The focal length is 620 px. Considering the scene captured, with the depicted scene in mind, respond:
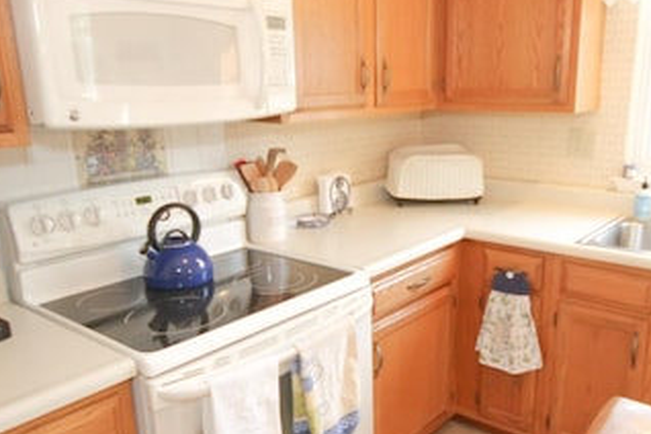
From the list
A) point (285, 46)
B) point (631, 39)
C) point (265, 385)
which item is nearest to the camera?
point (265, 385)

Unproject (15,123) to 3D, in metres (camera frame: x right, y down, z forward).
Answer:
(-0.70, -0.21, 1.49)

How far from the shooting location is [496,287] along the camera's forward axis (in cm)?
227

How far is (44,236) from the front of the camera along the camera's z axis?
1695 millimetres

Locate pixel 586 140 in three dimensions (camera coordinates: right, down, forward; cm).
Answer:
(116, -34, 266)

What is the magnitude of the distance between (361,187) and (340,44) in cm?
74

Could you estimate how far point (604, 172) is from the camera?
8.62 feet

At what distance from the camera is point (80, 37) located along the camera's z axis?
58.6 inches

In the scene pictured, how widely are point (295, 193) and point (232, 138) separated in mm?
404

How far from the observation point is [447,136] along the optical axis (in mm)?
3134

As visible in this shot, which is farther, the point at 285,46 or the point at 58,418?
the point at 285,46

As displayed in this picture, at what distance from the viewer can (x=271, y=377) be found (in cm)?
151

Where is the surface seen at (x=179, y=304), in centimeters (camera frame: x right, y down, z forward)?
(-38, 23, 167)

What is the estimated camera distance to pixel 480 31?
2603mm

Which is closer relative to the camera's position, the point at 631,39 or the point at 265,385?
the point at 265,385

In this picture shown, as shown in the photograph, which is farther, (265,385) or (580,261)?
(580,261)

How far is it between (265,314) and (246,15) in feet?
2.79

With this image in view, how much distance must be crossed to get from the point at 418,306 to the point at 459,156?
0.81 metres

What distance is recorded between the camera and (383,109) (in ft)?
8.14

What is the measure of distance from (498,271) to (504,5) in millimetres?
1093

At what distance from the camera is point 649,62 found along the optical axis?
248 centimetres

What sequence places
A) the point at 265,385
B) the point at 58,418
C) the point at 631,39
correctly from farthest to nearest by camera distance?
the point at 631,39 → the point at 265,385 → the point at 58,418

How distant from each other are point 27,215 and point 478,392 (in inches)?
69.4
